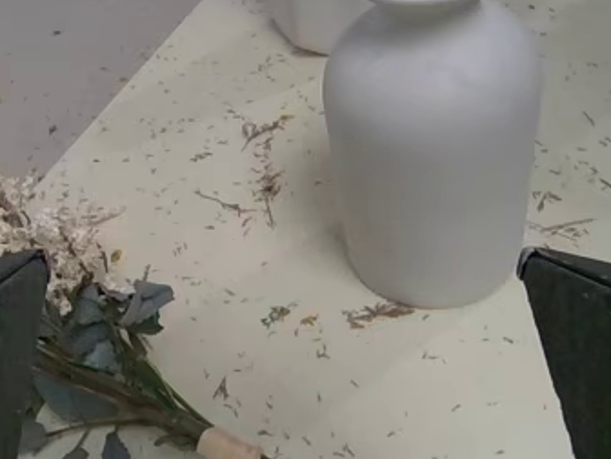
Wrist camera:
Prompt: How far is pixel (419, 434) from me, looking through this camera?
[A] 270 millimetres
[B] 143 millimetres
Response: A

Prompt: Which one's nearer, pixel (57, 372) or pixel (137, 164)?
[A] pixel (57, 372)
[B] pixel (137, 164)
Response: A

Prompt: pixel (264, 115) or pixel (488, 261) nearer to camera
[A] pixel (488, 261)
[B] pixel (264, 115)
Response: A

Prompt: Estimate the distance between the camera and pixel (244, 439).
[A] 279 millimetres
[B] 131 millimetres
[C] 61 millimetres
Response: A

Prompt: Give me the range from the camera to pixel (253, 263).
[A] 335 millimetres
[B] 484 millimetres
Response: A

Prompt: What is the true 3D distance from pixel (137, 164) to pixel (488, 261)?
[A] 283 millimetres
[B] 201 millimetres
Response: B

Prompt: Find the real distance, not the image one, between pixel (264, 115) and pixel (419, 434).
[A] 136 millimetres
[B] 205 millimetres
[C] 91 millimetres
Response: B

